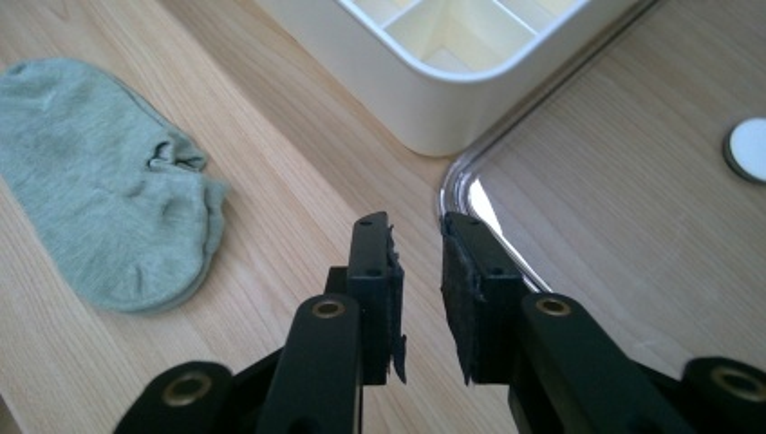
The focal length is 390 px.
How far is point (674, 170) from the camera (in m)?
0.20
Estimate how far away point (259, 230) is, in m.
0.20
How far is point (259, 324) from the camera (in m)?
0.18
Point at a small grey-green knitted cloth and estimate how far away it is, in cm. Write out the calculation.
Position in the image: (118, 198)
Opposite edges: (35, 227), (175, 128)
Apparent span = √((175 − 35)² + (227 − 128)²) = 171 px
True span ≈ 8.5 cm
Depth = focal length × true span / apparent span = 390 × 8.5 / 171 = 19.4 cm
